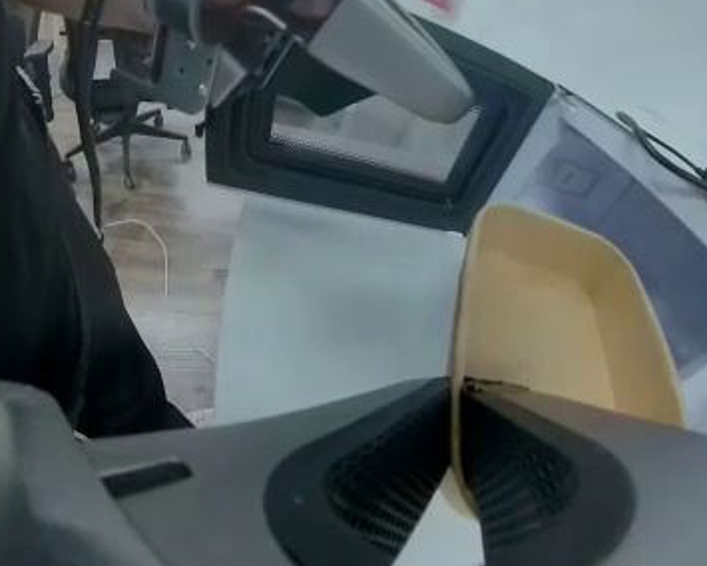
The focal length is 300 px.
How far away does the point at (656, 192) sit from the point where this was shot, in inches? 6.1 in
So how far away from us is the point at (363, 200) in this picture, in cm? 35.5 cm
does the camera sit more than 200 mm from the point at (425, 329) Yes
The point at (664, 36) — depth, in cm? 24.5 cm
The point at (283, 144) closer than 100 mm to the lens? No
